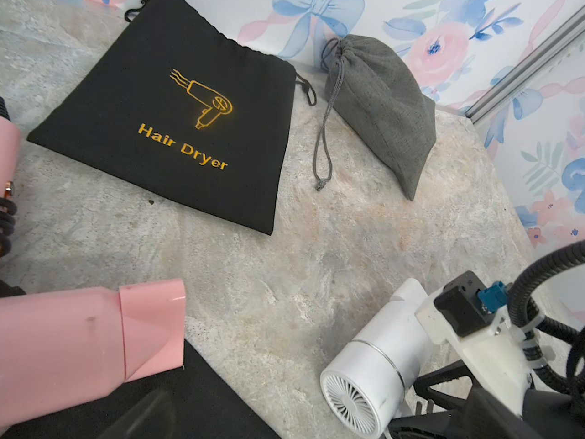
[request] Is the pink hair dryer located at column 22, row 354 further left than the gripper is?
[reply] yes
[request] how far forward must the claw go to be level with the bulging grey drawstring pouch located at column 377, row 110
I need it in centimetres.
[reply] 38.3 centimetres
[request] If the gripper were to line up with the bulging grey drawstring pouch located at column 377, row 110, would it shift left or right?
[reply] right
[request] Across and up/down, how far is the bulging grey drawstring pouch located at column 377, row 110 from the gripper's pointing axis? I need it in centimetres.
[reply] right by 7.9 centimetres / up by 3.4 centimetres
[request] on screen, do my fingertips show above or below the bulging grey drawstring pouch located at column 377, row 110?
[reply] below
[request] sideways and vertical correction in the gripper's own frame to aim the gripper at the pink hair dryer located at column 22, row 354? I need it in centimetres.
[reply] left by 15.4 centimetres / down by 3.7 centimetres
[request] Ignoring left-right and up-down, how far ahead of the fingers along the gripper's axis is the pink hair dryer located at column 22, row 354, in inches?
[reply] 2.0 inches
